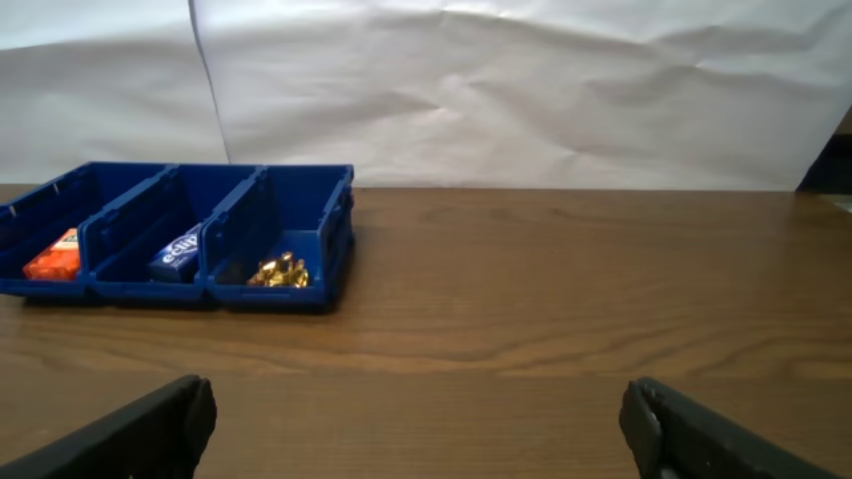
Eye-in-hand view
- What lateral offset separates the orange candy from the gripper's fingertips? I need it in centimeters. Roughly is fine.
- Left 34 centimeters
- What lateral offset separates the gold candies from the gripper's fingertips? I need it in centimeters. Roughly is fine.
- Left 14 centimeters
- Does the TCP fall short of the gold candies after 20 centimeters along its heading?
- Yep
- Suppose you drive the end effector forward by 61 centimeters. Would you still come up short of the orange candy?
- Nope
